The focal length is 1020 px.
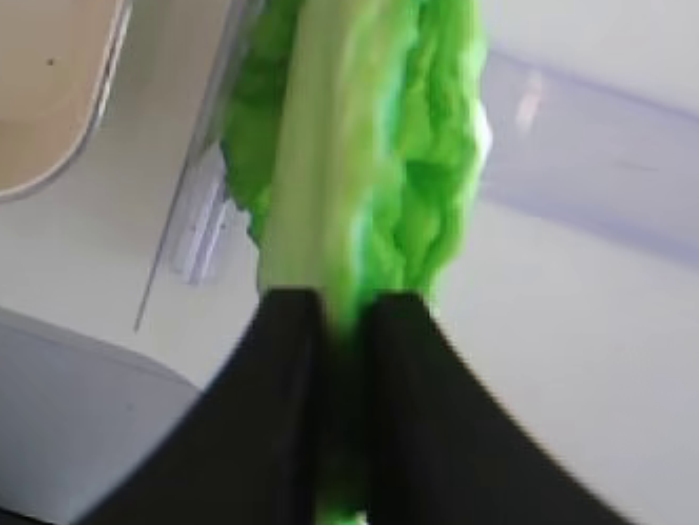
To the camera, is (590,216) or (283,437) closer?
(283,437)

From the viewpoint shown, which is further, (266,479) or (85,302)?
(85,302)

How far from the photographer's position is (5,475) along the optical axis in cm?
56.2

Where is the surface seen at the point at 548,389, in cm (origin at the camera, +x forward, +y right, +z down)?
(25.5, 4.8, 3.0)

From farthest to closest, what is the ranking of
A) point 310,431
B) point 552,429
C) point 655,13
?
point 552,429 > point 655,13 > point 310,431

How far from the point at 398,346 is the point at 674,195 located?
0.483 ft

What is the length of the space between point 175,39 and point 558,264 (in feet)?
0.335

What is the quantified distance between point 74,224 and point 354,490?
0.473 ft

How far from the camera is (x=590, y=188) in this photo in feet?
0.764

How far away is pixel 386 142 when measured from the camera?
0.406ft

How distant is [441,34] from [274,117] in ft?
0.302

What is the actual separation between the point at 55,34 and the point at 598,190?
12.7 cm

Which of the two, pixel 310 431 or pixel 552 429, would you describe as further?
pixel 552 429

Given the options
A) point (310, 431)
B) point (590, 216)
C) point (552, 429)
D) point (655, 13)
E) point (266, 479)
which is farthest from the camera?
point (552, 429)

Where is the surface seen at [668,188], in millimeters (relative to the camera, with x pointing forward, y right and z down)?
(232, 72, -17)

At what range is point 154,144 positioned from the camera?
0.234 meters

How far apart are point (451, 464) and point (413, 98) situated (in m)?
0.056

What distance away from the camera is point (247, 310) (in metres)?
0.251

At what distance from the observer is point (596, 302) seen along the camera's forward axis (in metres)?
0.245

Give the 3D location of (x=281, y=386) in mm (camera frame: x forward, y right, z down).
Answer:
(96, -6, 11)

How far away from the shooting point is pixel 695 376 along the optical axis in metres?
0.251

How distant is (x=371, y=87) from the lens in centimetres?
12.4

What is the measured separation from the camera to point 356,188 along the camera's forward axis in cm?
12.3
